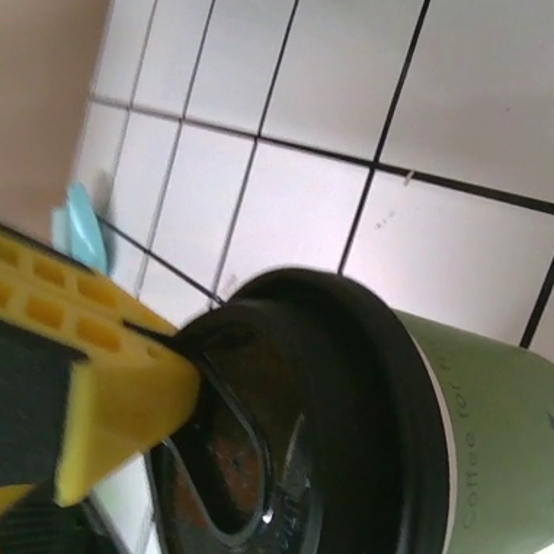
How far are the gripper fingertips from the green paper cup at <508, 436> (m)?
0.054
